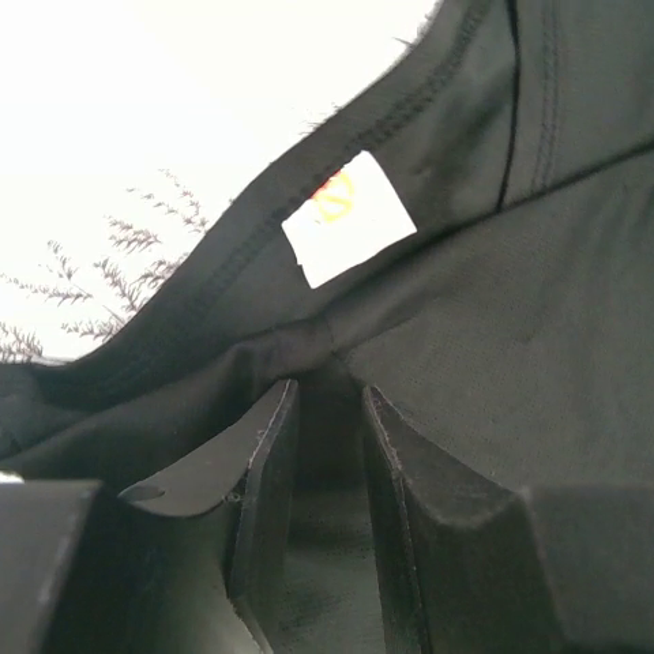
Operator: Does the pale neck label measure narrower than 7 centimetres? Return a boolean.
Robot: True
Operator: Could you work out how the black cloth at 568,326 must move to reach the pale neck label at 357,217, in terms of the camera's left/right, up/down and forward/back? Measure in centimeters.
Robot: Left: 7.1 centimetres; up: 3.1 centimetres; back: 2.4 centimetres
